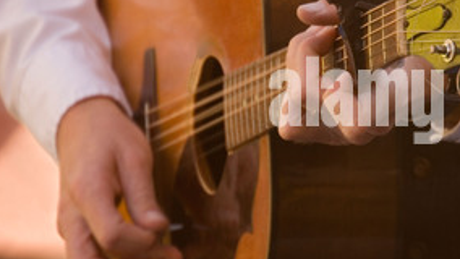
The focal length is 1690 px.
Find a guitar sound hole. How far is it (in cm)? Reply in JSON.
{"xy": [209, 125], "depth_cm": 146.9}
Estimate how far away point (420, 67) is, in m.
1.155
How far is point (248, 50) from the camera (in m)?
1.404
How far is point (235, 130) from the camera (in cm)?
140.5
